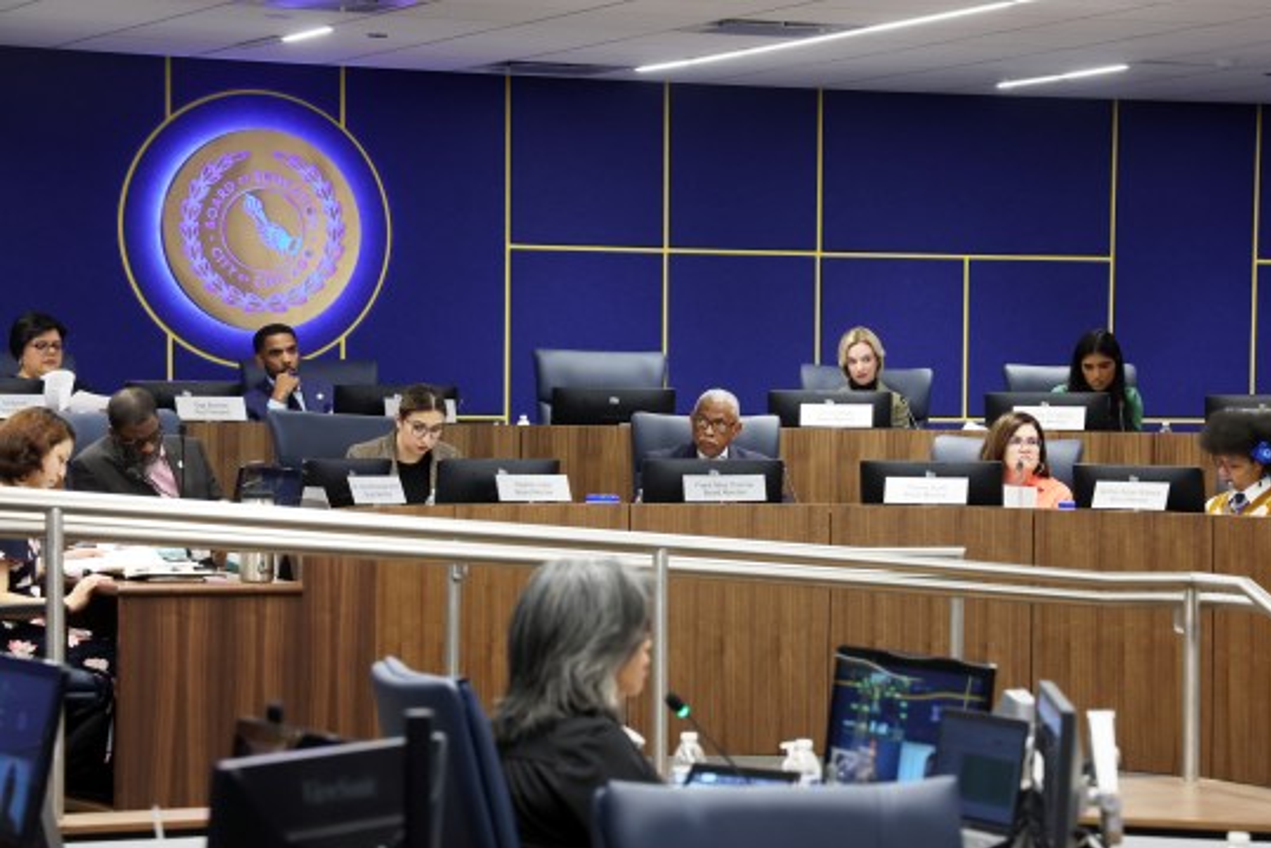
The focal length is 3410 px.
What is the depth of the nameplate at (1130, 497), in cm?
1075.3
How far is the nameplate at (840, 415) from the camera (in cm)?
1370.6
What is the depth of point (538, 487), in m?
10.699
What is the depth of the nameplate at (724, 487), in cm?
1075.3
